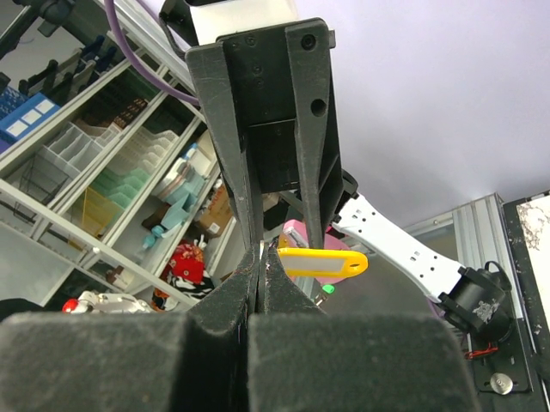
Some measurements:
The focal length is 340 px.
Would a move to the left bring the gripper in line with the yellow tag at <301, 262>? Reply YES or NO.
NO

